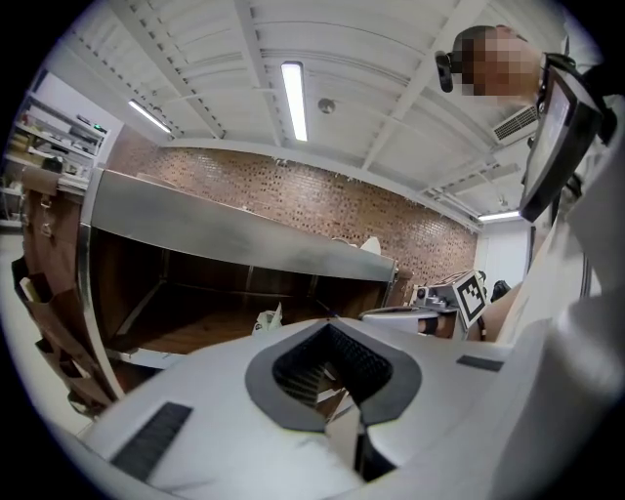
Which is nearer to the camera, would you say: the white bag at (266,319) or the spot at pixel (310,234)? The spot at pixel (310,234).
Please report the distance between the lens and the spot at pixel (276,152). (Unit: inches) About 94.8 inches.
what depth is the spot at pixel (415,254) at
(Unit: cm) About 257.2 centimeters.
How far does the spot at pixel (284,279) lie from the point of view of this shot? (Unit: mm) About 702 millimeters.
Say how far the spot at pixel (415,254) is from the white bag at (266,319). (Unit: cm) About 302.3 centimeters.
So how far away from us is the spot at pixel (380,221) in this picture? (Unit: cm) About 253.7 centimeters.
